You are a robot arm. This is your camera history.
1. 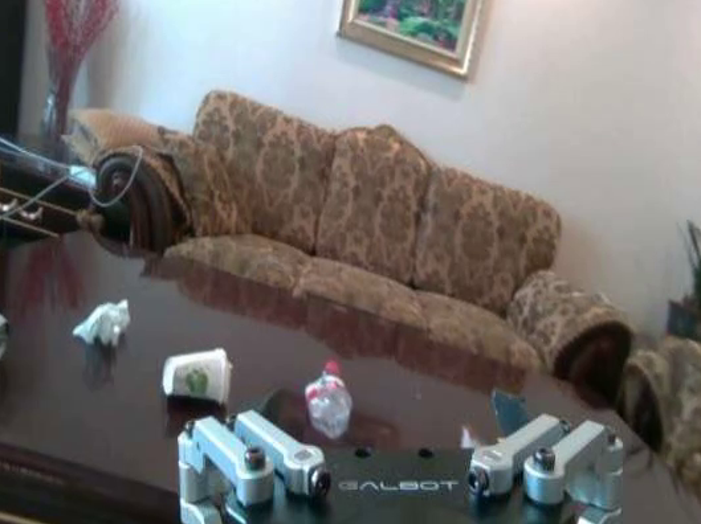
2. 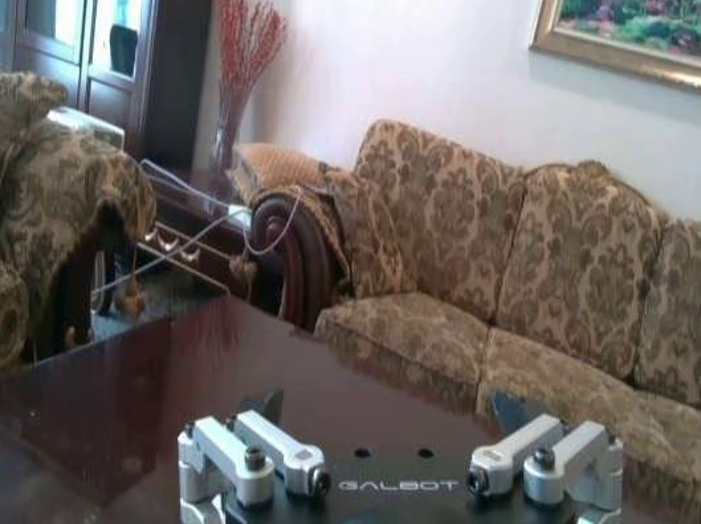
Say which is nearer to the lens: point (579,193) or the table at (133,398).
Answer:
The table at (133,398)
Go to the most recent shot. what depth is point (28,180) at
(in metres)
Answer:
1.1 meters
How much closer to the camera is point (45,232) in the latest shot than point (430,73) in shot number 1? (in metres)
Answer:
1.5 meters
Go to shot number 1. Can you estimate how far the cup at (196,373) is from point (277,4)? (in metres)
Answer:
2.2 meters
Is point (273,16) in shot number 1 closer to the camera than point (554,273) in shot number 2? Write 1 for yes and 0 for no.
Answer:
0
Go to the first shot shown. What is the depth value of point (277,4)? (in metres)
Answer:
2.5 meters
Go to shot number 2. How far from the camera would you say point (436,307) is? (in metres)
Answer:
1.6 meters
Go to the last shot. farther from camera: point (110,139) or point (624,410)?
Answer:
Point (110,139)
